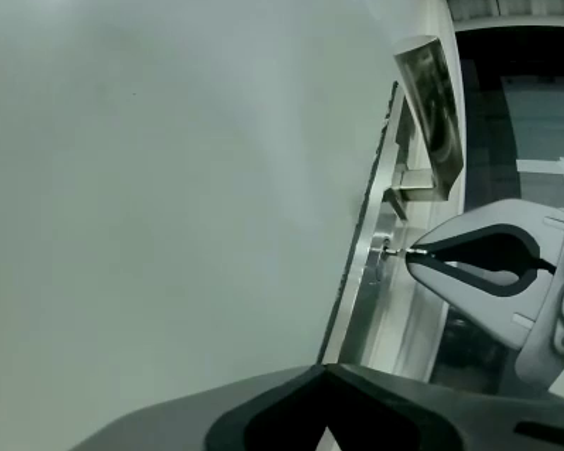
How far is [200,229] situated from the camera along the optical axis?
87 millimetres

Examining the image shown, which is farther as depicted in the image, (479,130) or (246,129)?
(479,130)

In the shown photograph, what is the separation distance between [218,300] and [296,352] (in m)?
0.065

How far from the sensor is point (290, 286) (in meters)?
0.117

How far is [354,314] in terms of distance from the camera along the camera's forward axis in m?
0.140

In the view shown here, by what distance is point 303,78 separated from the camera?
0.121m

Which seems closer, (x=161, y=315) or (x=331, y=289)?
(x=161, y=315)

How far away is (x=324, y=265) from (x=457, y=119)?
5.09 inches

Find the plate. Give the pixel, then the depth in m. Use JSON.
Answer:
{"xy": [378, 256], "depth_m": 0.160}

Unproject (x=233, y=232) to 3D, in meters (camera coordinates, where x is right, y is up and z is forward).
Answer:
(-0.021, -0.003, 0.096)

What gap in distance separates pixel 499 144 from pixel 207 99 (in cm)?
84.6

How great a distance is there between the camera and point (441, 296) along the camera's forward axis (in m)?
0.112

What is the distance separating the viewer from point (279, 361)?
0.362ft

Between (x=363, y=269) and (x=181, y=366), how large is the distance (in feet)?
0.427

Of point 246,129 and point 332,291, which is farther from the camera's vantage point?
point 332,291

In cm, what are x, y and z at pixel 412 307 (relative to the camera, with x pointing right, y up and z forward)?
(12.9, -8.0, 17.7)

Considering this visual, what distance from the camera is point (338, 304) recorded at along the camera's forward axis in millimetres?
144

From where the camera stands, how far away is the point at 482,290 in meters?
0.090
